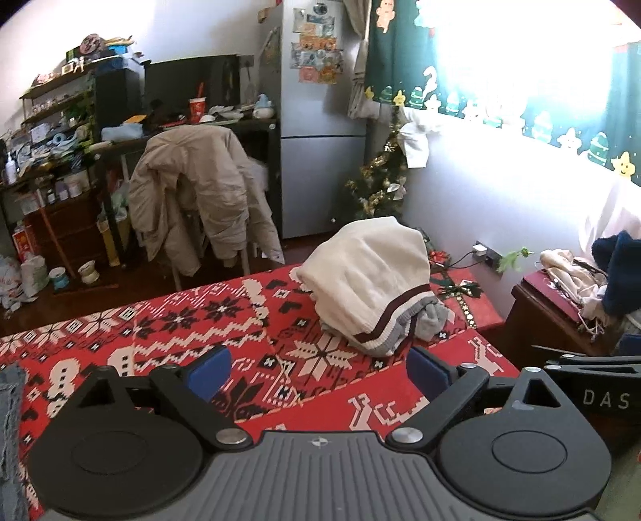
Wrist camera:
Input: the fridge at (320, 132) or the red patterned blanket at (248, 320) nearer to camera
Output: The red patterned blanket.
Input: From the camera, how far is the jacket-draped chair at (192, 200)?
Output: About 1.04 metres.
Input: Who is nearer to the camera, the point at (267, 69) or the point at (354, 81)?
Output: The point at (354, 81).
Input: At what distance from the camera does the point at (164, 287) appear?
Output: About 1.39 metres.
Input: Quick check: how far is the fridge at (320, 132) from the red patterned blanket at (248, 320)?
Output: About 1.30 metres.
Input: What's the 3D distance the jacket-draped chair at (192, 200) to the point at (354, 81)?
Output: About 0.94 metres.
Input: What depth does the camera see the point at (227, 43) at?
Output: About 1.40 metres.
